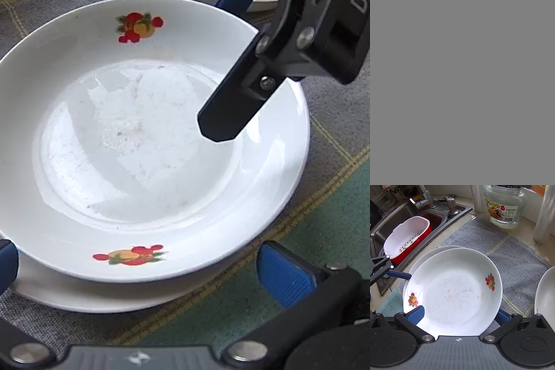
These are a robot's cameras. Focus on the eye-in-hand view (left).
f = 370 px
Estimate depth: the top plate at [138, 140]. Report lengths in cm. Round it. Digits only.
20

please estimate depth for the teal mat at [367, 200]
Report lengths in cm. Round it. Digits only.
23

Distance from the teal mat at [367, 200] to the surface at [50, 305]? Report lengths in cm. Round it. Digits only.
21

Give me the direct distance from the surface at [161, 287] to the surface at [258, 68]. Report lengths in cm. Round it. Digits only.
9

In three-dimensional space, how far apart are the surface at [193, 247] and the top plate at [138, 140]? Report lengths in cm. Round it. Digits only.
7

